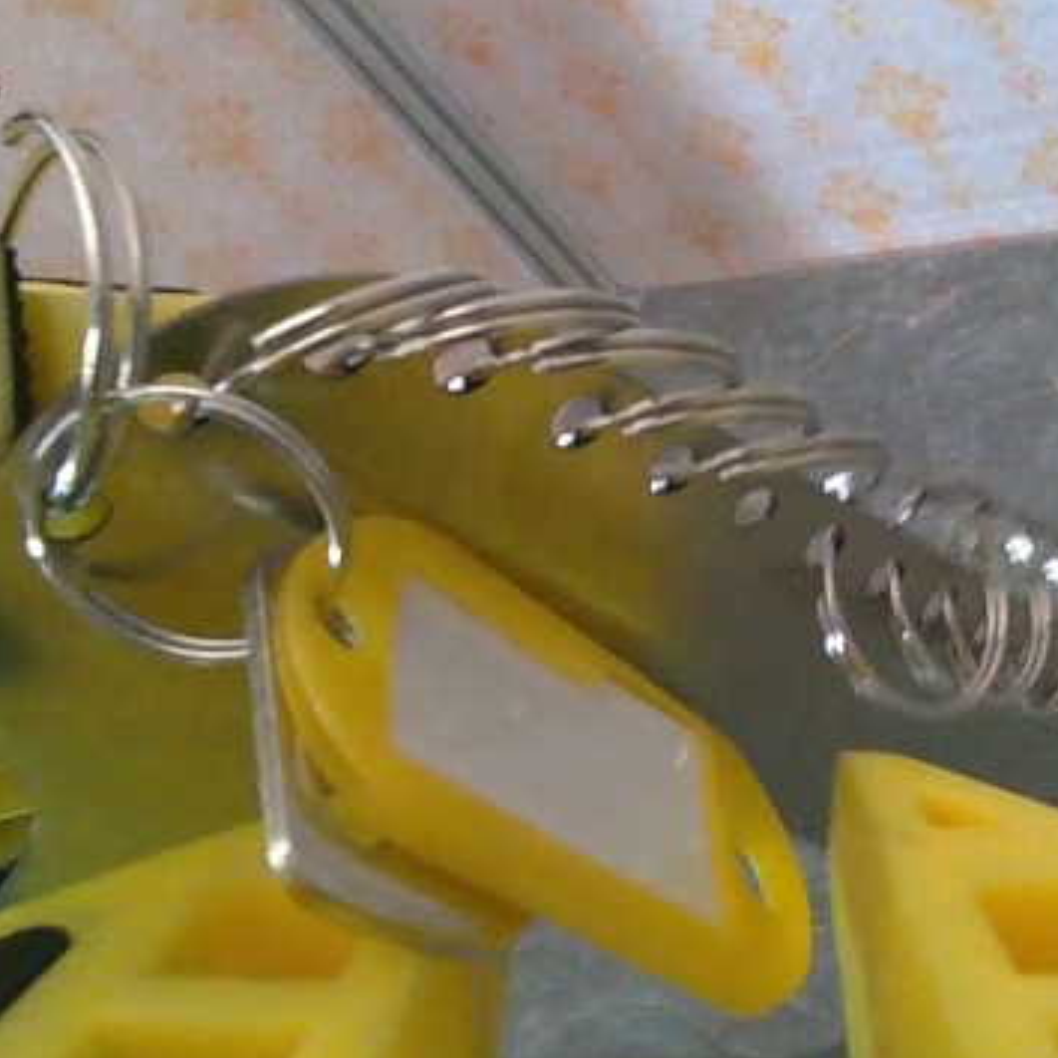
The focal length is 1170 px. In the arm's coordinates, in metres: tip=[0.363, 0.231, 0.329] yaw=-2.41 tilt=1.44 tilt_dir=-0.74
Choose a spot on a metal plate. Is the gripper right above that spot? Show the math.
Metal plate: pixel (694, 560)
Going straight down, the gripper lands at: (680, 806)
Gap right in the picture ≈ 0.012 m
Gap up in the picture ≈ 0.008 m
Picture right, in the arm's axes = (cos(yaw), sin(yaw)) = (cos(-2.41), sin(-2.41)) = (-0.744, -0.668)
Picture up, in the arm's axes = (-sin(yaw), cos(yaw)) = (0.668, -0.744)
Move = gap right × picture right + gap up × picture up = 0.012 × (-0.744, -0.668) + 0.008 × (0.668, -0.744) = (-0.004, -0.014) m
Goal = tip + move = (0.363, 0.231) + (-0.004, -0.014) = (0.359, 0.217) m
Length of the move = √((-0.004)² + (-0.014)²) = 0.015 m
Lined up (within 0.02 m)? 0.015 < 0.02, so yes
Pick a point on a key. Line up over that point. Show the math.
Key: pixel (518, 775)
Going straight down, the gripper lands at: (680, 806)
Gap right in the picture ≈ 0.005 m (measured parallel to the ground, though from here the point appears left of the landing spot)
Gap up in the picture ≈ -0.014 m (measured parallel to the ground, though from here the point appears above the landing spot)
Picture right, in the arm's axes = (cos(yaw), sin(yaw)) = (cos(-2.41), sin(-2.41)) = (-0.744, -0.668)
Picture up, in the arm's axes = (-sin(yaw), cos(yaw)) = (0.668, -0.744)
Move = gap right × picture right + gap up × picture up = 0.005 × (-0.744, -0.668) + (-0.014) × (0.668, -0.744) = (-0.013, 0.007) m
Goal = tip + move = (0.363, 0.231) + (-0.013, 0.007) = (0.350, 0.238) m
Length of the move = √((-0.013)² + 0.007²) = 0.015 m
Lined up to begin with (within 0.02 m)? 0.015 < 0.02, so yes
